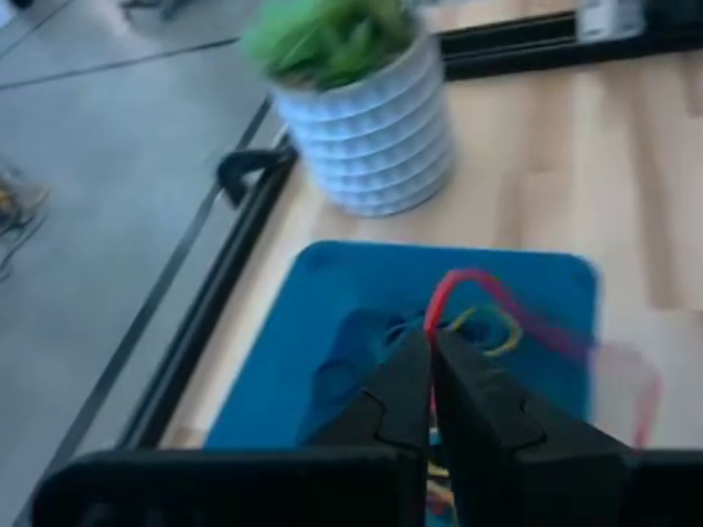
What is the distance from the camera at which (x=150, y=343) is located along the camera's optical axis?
1639 millimetres

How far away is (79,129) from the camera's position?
9.696ft

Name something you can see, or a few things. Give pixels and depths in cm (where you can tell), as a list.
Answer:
- bin (340, 316): 35.6 cm
- red rubber band (457, 274)

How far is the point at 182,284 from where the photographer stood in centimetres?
177.0

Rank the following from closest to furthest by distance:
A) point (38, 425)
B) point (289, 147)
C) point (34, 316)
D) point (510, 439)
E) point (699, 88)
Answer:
point (510, 439), point (699, 88), point (289, 147), point (38, 425), point (34, 316)

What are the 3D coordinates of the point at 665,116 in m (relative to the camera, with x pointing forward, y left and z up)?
(0.369, -0.258, 0.121)

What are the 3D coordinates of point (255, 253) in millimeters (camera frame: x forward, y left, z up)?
(439, 86, 9)

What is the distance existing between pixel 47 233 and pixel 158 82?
121.4 cm

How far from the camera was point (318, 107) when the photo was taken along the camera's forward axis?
33.2cm

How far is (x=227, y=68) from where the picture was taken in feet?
9.276

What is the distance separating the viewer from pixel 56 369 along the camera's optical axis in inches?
67.67

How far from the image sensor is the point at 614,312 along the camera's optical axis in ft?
0.937

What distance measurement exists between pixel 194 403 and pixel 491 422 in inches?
13.21

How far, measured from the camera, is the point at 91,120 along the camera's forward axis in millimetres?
2978

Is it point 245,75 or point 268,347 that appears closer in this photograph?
point 268,347

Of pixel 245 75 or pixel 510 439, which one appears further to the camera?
pixel 245 75

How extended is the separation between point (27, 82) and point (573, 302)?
15.022 feet

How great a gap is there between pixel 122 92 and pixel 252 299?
3205mm
